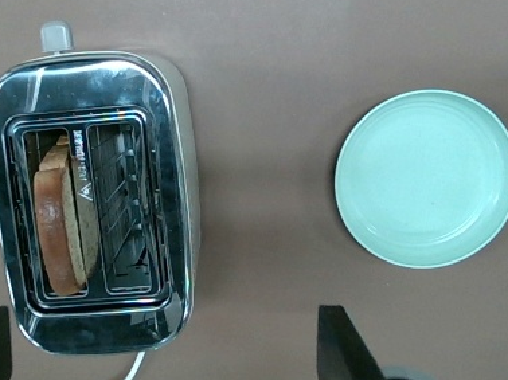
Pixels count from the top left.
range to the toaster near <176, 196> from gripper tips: 25 cm
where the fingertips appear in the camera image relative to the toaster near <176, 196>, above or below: below
